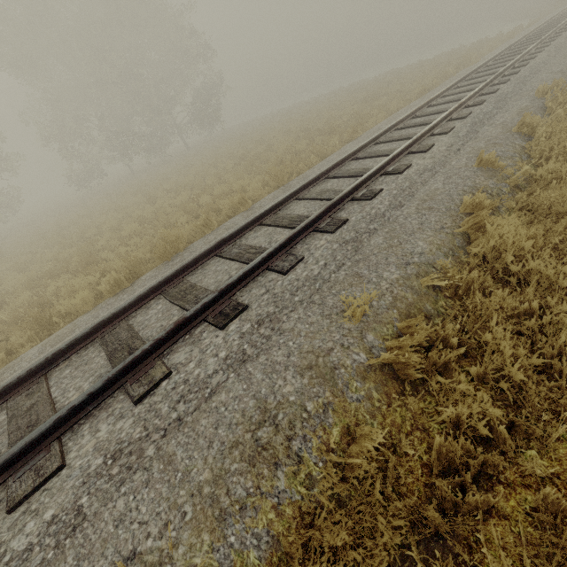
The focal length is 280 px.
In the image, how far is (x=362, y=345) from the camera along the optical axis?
3043mm

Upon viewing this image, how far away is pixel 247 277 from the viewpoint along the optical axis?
4.33m

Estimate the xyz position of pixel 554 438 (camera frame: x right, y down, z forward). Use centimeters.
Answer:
(203, 116, 213)

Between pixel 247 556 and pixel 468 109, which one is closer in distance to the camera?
pixel 247 556

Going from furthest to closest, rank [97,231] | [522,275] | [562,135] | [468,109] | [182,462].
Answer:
1. [97,231]
2. [468,109]
3. [562,135]
4. [522,275]
5. [182,462]

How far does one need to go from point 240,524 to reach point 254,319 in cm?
204

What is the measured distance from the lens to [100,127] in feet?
82.5

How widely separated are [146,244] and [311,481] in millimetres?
8285

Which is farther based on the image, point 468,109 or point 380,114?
point 380,114

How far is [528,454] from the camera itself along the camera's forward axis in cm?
224

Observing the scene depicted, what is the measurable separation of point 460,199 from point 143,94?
3070cm

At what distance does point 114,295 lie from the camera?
6.16 m

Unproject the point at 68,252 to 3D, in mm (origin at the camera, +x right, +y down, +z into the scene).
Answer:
(-8146, -1193, 10750)

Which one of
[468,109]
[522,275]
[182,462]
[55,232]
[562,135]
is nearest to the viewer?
[182,462]

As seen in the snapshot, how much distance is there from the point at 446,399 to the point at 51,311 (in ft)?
26.4

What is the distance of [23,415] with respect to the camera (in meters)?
3.46

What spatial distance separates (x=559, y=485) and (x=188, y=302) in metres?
4.34

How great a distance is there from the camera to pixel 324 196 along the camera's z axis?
6188 mm

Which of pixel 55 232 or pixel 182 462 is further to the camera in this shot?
pixel 55 232

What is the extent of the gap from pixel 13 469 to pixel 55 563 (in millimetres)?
1124

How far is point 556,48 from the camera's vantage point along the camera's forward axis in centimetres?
1160

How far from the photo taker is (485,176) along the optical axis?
16.8 ft

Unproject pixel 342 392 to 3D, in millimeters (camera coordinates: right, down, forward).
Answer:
(573, 1064, 2756)
